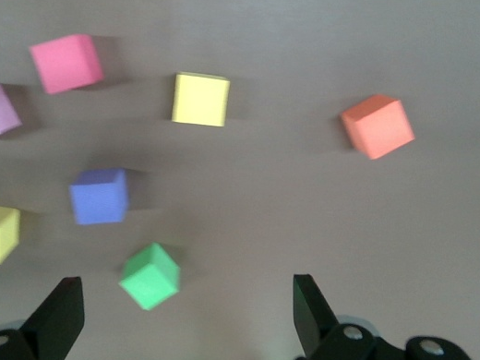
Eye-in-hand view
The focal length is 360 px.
**Question:** How wide do my fingers need to spread to hold the pink block at pixel x=66, y=62?
[1] 1.8 centimetres
[2] 3.7 centimetres
[3] 7.4 centimetres
**Answer:** 3

**Question:** Range to the pink block at pixel x=66, y=62?
[1] 43.2 centimetres
[2] 80.3 centimetres
[3] 277.3 centimetres
[4] 149.3 centimetres
**Answer:** 1

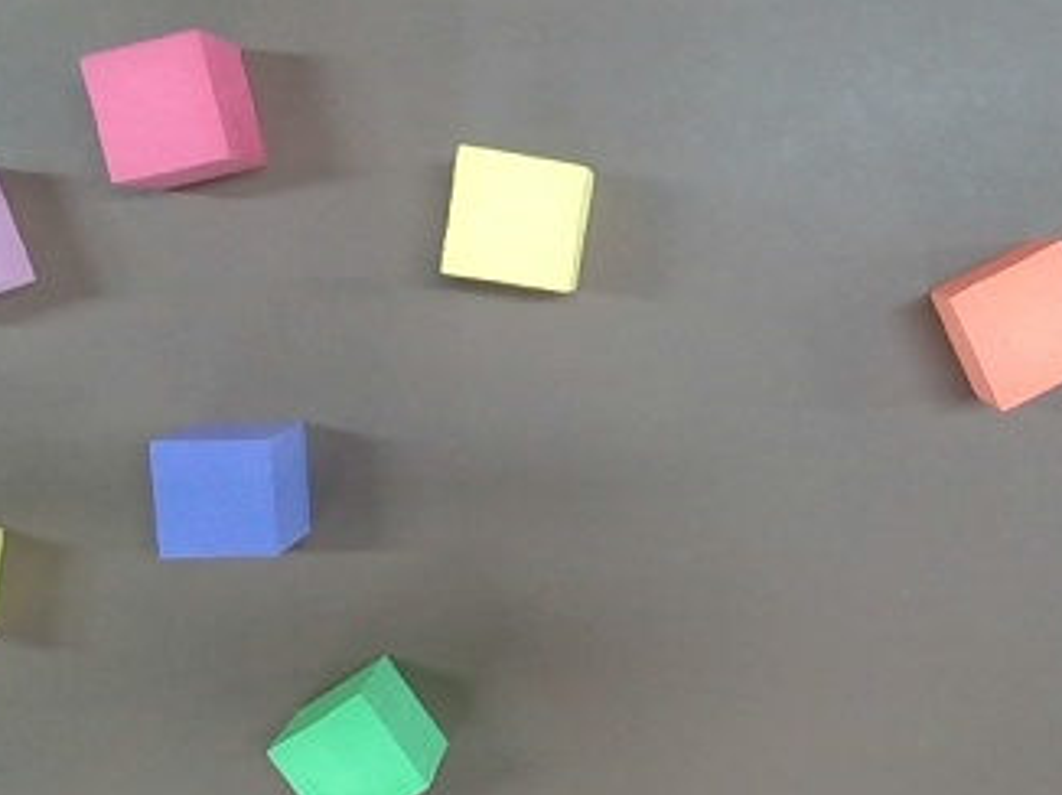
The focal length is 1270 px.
**Question:** Range to the pink block at pixel x=177, y=115?
[1] 99.6 centimetres
[2] 34.5 centimetres
[3] 20.3 centimetres
[4] 58.6 centimetres
**Answer:** 4

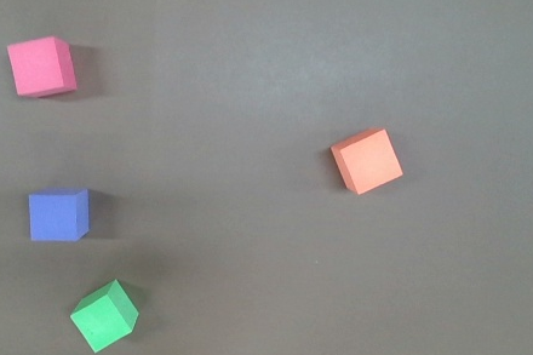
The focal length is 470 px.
**Question:** Range to the orange cube at pixel x=367, y=159?
[1] 6.4 centimetres
[2] 27.6 centimetres
[3] 57.3 centimetres
[4] 13.3 centimetres
**Answer:** 3

